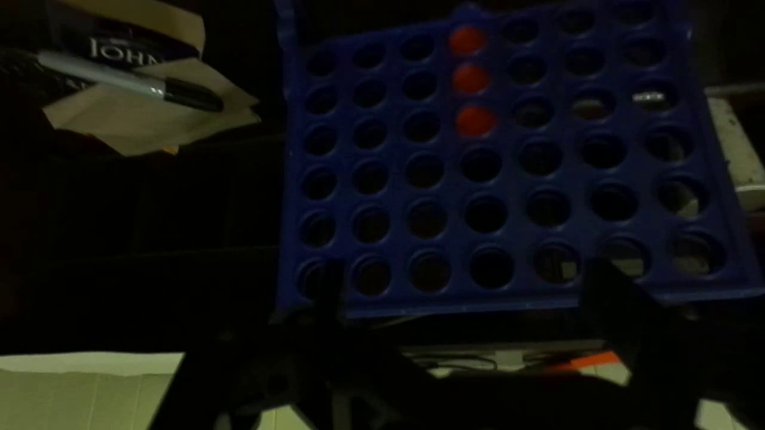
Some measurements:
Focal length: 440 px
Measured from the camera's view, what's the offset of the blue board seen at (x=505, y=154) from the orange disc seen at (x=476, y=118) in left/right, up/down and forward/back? right by 1.5 centimetres, down by 2.4 centimetres, back by 1.2 centimetres
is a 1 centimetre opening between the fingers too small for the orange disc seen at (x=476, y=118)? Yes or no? yes
